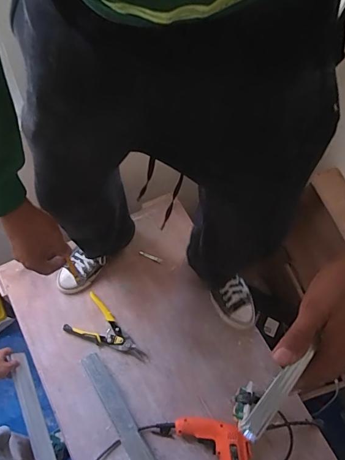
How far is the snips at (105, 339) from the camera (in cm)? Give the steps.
Edge pixels: (63, 325), (146, 356)
Real span ≈ 25.2 cm
Apparent span = √((146 - 63)² + (356 - 325)²) = 89 px
Focal length ≈ 380 px
Depth = focal length · real span / apparent span = 380 · 25.2 / 89 = 107.6 cm
